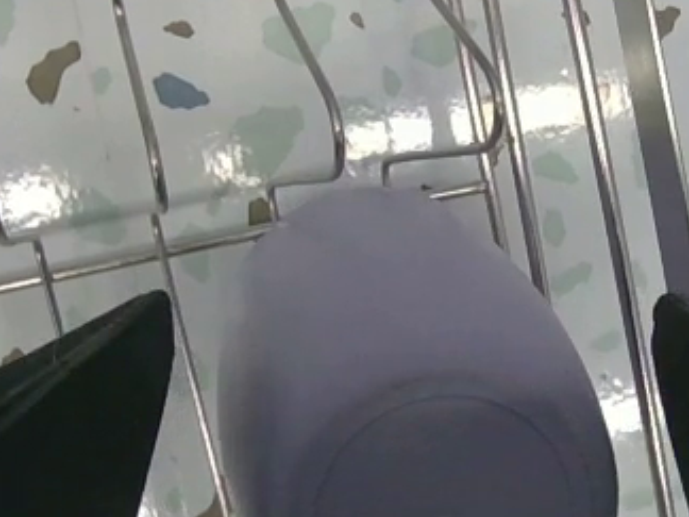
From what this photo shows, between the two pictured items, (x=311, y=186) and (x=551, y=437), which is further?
(x=311, y=186)

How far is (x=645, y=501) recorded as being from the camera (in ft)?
0.863

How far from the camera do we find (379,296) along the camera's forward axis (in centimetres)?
13.0

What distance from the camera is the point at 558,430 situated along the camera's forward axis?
0.389 ft

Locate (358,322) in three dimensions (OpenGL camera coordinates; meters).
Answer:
(0.002, -0.009, -0.126)

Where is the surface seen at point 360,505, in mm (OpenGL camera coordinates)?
(2, -34, -118)

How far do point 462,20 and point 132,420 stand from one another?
15.9cm

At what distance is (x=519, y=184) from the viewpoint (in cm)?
24.9

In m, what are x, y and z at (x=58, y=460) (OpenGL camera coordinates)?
(-0.036, -0.025, -0.110)

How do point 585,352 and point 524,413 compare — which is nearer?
point 524,413

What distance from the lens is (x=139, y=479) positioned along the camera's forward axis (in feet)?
0.455

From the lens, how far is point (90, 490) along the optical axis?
0.119 metres

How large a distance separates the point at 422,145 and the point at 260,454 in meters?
0.141

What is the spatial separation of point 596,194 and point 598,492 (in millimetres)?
147

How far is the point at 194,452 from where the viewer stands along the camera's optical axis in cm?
25.3

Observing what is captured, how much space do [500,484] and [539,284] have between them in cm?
14.1

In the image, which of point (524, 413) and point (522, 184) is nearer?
point (524, 413)

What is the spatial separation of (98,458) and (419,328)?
0.049 metres

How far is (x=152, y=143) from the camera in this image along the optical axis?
0.242 m

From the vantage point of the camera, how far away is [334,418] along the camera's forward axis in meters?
0.118
